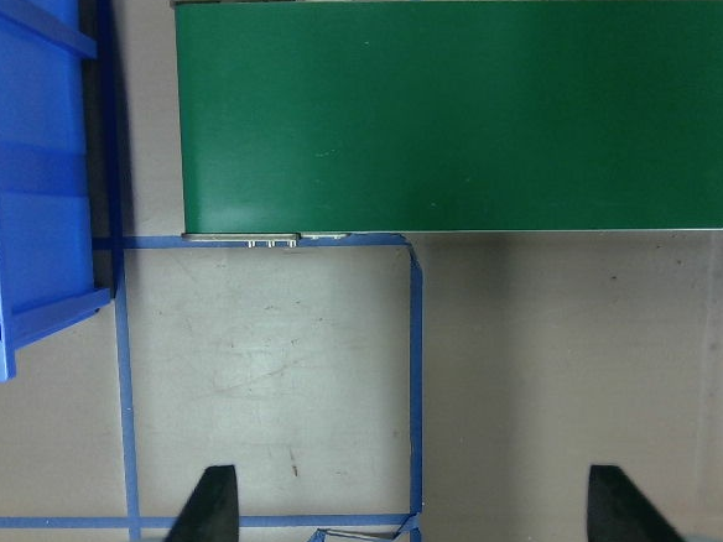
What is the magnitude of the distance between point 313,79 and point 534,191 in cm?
16.5

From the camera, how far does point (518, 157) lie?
0.38 m

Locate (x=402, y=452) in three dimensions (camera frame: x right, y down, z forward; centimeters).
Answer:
(3.5, 15.3, 48.2)

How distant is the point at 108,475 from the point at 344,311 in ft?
0.81

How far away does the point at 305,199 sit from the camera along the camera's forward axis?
38.8 centimetres

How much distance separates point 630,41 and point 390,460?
364mm

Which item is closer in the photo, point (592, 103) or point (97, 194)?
point (592, 103)

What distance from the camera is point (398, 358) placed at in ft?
1.55

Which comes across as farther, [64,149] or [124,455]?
[124,455]

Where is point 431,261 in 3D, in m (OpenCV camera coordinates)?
(0.057, -0.008, 0.462)

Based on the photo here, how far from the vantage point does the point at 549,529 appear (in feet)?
1.60

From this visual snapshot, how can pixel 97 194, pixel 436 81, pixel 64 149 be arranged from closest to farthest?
1. pixel 436 81
2. pixel 64 149
3. pixel 97 194

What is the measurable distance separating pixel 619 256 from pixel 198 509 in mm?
420

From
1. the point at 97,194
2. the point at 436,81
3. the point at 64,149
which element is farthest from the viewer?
the point at 97,194

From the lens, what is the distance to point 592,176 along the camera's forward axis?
38.3 cm

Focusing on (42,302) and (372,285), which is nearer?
(42,302)

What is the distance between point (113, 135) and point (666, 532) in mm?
455

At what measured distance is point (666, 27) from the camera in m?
0.37

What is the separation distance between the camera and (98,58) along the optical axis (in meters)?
0.45

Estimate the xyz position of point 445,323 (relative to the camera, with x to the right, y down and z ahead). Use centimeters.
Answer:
(6.8, 4.3, 46.9)

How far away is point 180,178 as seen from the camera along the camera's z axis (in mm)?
457

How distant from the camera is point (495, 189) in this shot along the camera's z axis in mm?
385

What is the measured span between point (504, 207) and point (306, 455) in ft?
0.86
